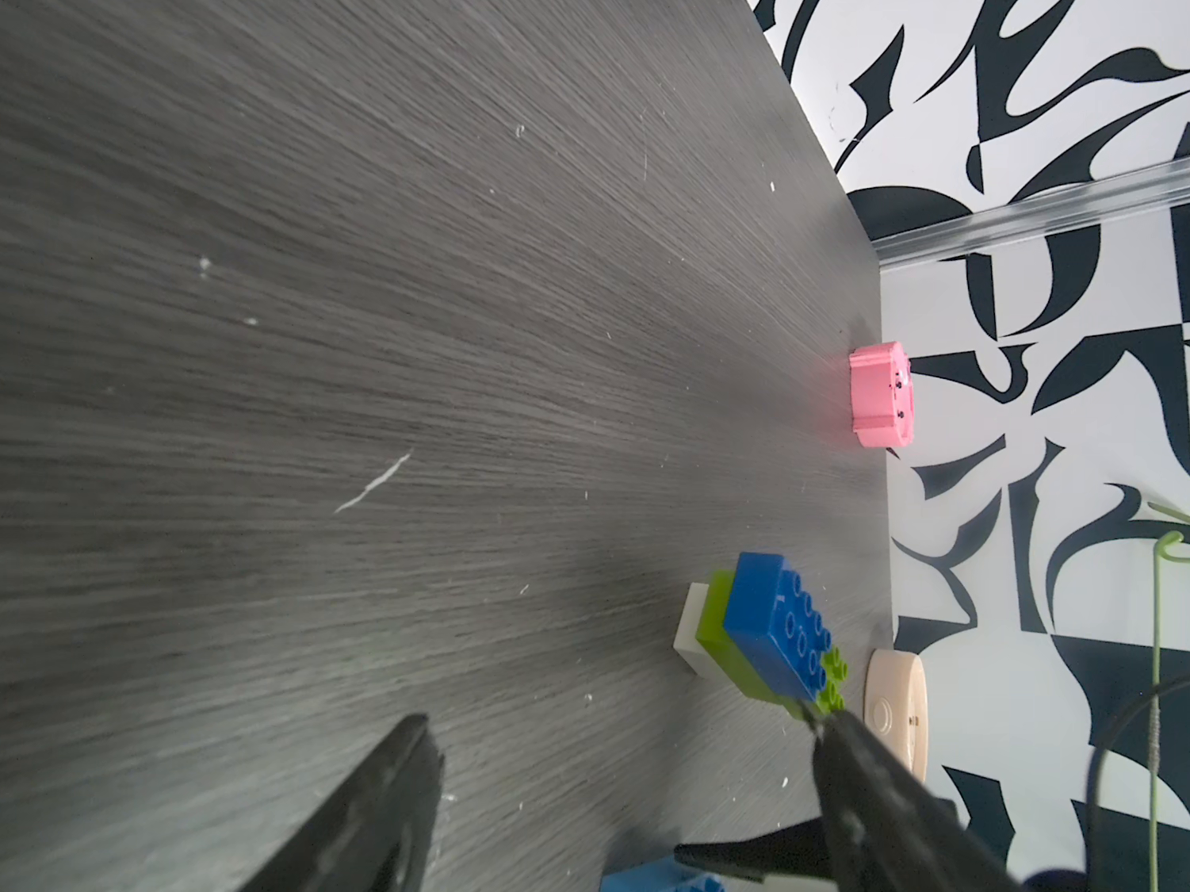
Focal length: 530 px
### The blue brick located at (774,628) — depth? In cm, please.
19.7 cm

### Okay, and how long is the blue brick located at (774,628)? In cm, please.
6.9 cm

